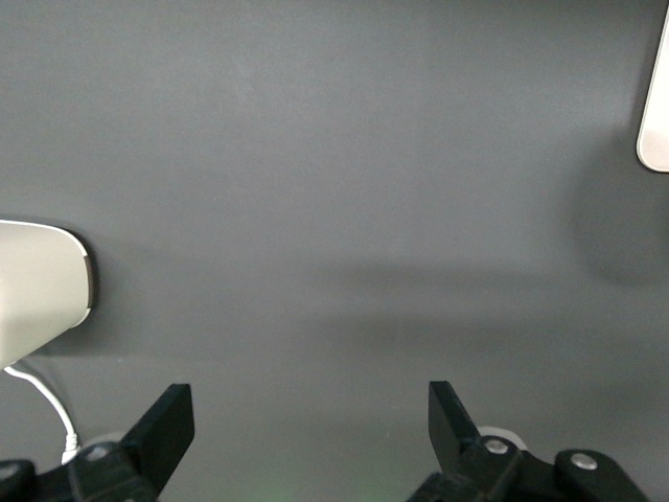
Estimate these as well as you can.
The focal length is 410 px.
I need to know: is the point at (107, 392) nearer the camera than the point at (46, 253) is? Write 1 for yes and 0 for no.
0
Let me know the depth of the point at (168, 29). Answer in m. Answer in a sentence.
Looking through the camera, the point at (168, 29) is about 0.457 metres away.
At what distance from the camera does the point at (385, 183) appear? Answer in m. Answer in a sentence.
From the viewpoint of this photo, the point at (385, 183) is 0.502 metres away.
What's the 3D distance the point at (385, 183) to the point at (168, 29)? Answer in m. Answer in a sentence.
The segment joining the point at (385, 183) and the point at (168, 29) has a length of 0.305 metres.
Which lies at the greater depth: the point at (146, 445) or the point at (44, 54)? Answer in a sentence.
Of the point at (146, 445) and the point at (44, 54), the one with the larger depth is the point at (44, 54).
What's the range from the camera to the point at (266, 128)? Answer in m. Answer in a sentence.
The point at (266, 128) lies at roughly 0.484 metres from the camera.
